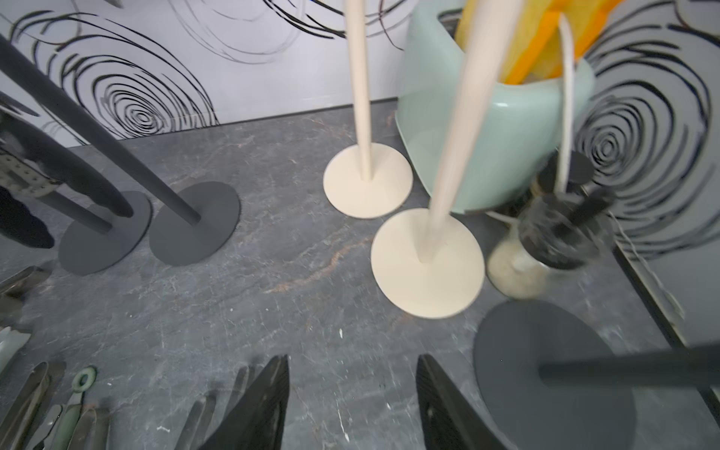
Prompt: distance left right from fingers to the small jar seen at column 533, row 260 in cm? Count left as positive.
Response: -16.3

Prompt: does the tool need to go right to center on the dark rack pole seen at column 168, row 197
Write 1 for yes and 0 for no.
Response: 0

